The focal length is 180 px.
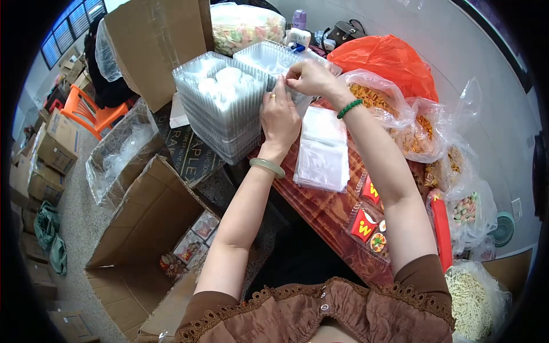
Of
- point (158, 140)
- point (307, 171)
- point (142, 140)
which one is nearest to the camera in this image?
point (307, 171)

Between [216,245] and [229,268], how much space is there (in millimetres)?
55

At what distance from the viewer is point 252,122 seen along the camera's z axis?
38.2cm

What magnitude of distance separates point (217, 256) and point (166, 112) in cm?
58.3

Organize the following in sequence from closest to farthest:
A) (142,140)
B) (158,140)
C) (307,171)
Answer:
1. (307,171)
2. (158,140)
3. (142,140)

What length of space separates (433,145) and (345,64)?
0.466 meters

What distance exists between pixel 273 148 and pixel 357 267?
0.402 metres

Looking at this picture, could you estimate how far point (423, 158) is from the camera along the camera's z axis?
1.482ft

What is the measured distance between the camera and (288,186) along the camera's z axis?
488 millimetres

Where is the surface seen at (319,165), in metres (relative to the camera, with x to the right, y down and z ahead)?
(0.123, -0.029, 0.515)

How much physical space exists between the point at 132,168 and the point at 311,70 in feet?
3.149

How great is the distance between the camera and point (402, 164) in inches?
8.63

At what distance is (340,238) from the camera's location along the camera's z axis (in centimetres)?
44.4

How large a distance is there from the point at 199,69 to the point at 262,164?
0.860 ft

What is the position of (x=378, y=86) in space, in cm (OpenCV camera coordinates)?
(32.3, -28.6, 44.6)

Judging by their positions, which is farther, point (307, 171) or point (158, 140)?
point (158, 140)

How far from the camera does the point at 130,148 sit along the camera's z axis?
85.9 centimetres

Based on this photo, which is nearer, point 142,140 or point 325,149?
point 325,149

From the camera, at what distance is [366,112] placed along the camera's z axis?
239 mm

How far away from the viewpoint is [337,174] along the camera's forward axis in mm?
505

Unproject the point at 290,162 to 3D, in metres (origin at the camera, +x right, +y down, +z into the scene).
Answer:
(0.034, -0.036, 0.508)

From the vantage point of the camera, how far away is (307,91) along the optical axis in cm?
28.3
